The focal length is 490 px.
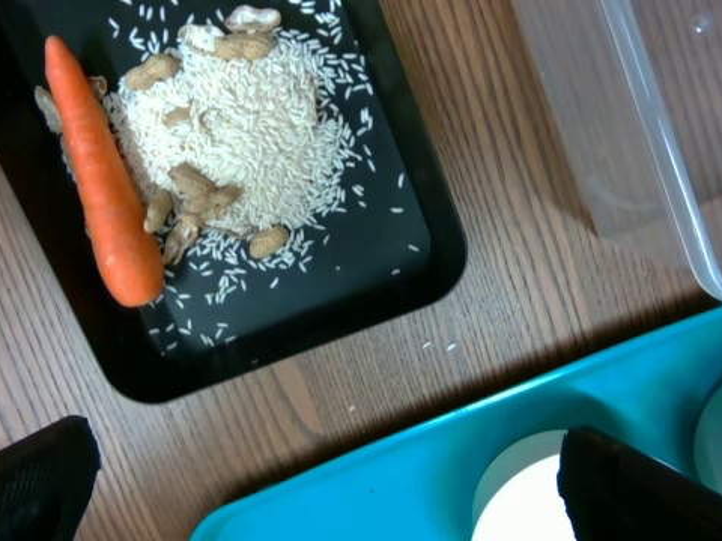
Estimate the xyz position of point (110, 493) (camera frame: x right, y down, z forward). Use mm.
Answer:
(-153, 137, 287)

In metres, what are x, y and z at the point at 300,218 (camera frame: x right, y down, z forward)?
(-0.032, -0.027, 0.256)

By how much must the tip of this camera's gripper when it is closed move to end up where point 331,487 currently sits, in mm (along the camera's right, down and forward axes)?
(-10, 93, 190)

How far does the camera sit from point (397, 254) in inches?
10.41

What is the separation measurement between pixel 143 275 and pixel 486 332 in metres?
0.184

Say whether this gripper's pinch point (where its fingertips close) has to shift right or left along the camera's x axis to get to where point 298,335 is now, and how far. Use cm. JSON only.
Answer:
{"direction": "left", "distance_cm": 2.7}

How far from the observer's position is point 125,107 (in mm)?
242

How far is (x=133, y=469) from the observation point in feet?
0.933

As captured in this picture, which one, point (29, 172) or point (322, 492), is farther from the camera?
point (322, 492)

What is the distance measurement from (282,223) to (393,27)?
0.114 metres

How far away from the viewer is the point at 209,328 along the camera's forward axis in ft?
0.879

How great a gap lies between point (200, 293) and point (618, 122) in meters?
0.210

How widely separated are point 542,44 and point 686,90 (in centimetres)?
8.0

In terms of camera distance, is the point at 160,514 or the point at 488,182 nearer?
the point at 488,182

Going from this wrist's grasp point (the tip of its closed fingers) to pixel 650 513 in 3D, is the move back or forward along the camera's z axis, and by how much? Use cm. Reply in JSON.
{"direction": "back", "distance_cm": 2.2}

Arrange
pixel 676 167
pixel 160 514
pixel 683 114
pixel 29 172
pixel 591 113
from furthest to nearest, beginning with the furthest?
pixel 160 514, pixel 683 114, pixel 29 172, pixel 591 113, pixel 676 167

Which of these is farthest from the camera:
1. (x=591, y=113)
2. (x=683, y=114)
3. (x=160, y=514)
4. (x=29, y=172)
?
(x=160, y=514)

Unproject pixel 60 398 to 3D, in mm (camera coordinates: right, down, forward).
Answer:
(-178, 76, 276)

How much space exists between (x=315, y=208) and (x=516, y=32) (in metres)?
0.134

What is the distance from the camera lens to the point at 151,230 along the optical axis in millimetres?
239

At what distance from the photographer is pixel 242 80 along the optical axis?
239mm

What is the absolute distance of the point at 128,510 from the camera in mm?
289

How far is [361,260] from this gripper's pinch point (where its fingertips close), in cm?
17.4

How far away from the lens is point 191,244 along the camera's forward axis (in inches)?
10.15

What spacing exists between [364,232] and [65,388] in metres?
0.198

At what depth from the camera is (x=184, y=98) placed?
239 millimetres

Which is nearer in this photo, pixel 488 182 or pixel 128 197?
pixel 128 197
